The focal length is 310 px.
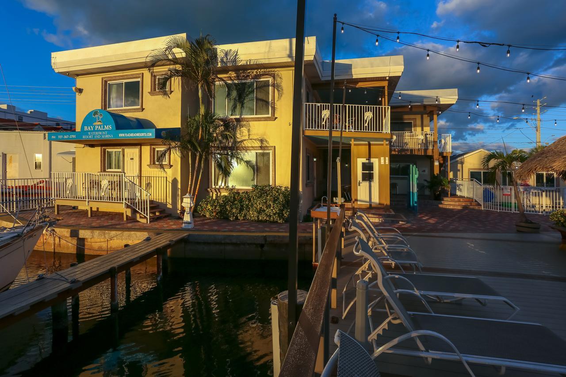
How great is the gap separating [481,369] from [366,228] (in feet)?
10.3

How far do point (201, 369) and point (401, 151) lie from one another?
1702cm

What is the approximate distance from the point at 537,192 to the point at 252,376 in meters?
16.8

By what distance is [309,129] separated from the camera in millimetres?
12242

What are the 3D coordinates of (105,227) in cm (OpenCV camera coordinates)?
(-565, 124, 1004)

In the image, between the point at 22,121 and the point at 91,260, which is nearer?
the point at 91,260

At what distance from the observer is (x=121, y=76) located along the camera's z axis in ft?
42.3

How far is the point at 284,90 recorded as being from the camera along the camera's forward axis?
12.0m

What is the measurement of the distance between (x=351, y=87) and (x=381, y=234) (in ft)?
31.1

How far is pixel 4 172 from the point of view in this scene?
18.7m

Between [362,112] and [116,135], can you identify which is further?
[362,112]

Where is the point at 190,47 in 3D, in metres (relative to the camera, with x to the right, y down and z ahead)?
(-3.30, -5.06, 11.25)

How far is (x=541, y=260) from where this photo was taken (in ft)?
21.4

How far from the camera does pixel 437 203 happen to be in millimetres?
17031

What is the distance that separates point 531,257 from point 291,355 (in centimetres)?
756

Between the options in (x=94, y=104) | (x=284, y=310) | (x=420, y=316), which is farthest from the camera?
(x=94, y=104)

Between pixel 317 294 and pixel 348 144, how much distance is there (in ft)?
47.7

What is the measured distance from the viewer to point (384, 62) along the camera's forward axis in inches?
534

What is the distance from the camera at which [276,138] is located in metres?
12.1

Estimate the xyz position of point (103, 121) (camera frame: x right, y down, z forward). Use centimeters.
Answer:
(-651, -244, 1142)

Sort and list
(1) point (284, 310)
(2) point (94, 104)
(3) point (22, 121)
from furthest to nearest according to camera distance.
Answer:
(3) point (22, 121) > (2) point (94, 104) > (1) point (284, 310)

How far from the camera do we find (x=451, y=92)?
18672 millimetres

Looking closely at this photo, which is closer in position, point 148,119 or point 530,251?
point 530,251
